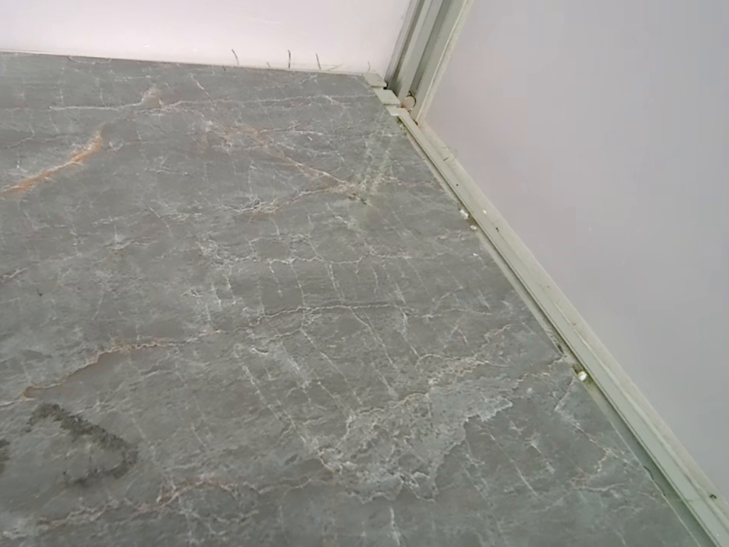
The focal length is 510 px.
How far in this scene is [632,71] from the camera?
345 millimetres

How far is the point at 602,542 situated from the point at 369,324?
11.8cm

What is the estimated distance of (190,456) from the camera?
0.576ft

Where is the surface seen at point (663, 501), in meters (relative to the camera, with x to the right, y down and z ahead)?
(0.116, 0.087, 0.238)

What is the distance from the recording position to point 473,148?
457 millimetres

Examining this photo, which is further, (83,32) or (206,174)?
(83,32)

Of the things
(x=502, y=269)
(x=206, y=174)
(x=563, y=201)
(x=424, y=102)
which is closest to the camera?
(x=206, y=174)

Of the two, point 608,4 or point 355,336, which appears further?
point 608,4

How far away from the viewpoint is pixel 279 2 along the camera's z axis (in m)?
0.423

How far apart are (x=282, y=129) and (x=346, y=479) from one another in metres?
0.234

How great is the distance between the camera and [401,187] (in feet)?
1.131

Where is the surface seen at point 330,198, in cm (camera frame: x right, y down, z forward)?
(-2.3, -4.2, 31.5)

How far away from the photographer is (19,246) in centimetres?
21.1

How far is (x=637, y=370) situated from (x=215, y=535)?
0.913 feet

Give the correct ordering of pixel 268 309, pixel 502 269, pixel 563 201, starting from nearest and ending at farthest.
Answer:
pixel 268 309
pixel 502 269
pixel 563 201

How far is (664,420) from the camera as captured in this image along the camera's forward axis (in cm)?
33.6

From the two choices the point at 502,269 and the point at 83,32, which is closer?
the point at 502,269

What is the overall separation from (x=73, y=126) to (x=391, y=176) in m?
0.204

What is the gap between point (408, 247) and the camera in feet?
0.995

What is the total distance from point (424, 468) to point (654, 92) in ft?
0.803

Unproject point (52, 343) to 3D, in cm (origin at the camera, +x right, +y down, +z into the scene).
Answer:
(-12.6, 2.7, 18.5)

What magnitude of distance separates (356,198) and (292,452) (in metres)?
0.170

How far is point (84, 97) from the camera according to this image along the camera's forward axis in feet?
1.012
